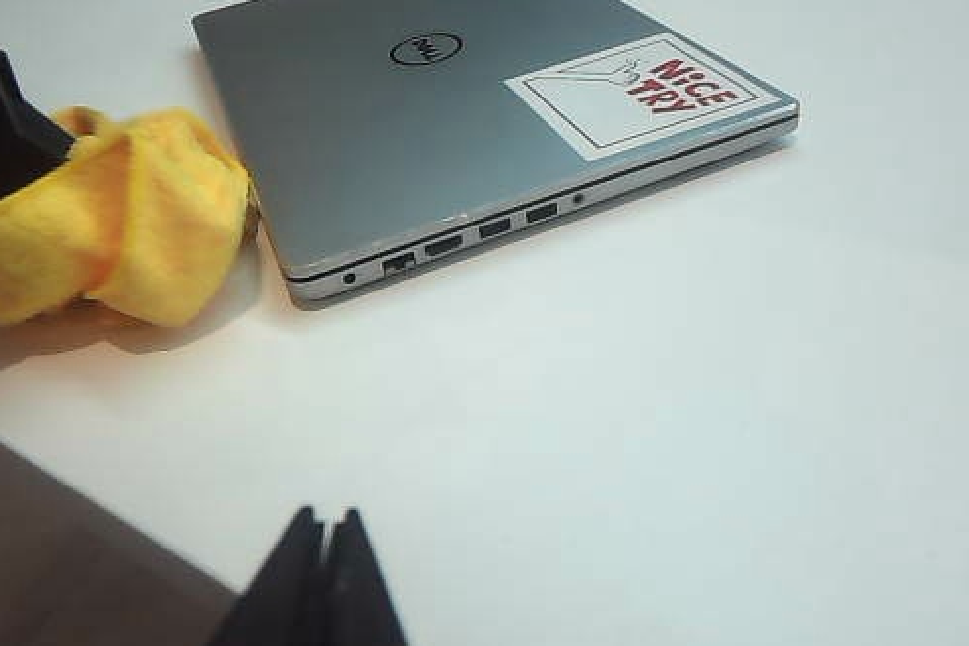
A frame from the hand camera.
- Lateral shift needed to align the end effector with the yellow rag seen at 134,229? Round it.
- Left by 10 centimetres
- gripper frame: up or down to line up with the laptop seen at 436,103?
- Down
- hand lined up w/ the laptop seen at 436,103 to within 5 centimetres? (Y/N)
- N
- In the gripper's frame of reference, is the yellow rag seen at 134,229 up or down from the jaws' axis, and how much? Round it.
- Down by 10 centimetres
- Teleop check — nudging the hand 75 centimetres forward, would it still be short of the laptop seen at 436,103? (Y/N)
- N
